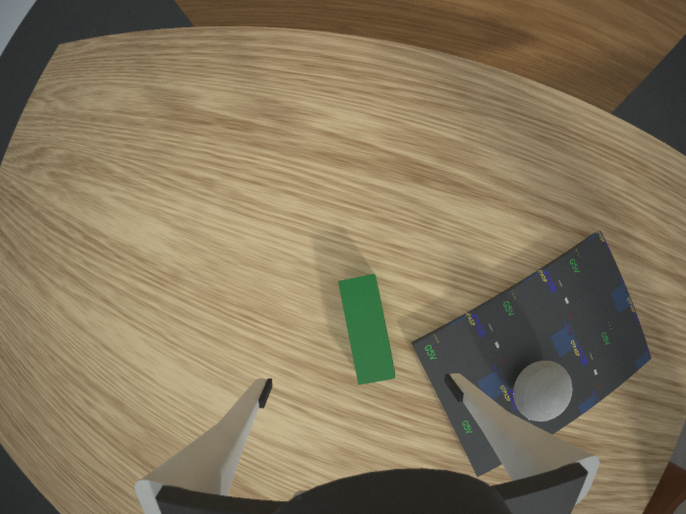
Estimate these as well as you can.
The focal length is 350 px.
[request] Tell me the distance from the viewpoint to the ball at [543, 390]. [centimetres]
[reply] I'd say 18.2 centimetres.
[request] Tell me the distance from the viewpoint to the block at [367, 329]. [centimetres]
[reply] I'd say 23.3 centimetres.
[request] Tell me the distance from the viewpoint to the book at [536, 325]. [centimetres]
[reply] I'd say 22.4 centimetres.
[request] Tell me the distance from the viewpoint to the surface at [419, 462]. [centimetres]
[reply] I'd say 23.3 centimetres.
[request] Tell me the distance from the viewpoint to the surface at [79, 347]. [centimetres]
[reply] I'd say 29.5 centimetres.
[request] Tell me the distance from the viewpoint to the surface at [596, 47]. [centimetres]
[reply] I'd say 40.2 centimetres.
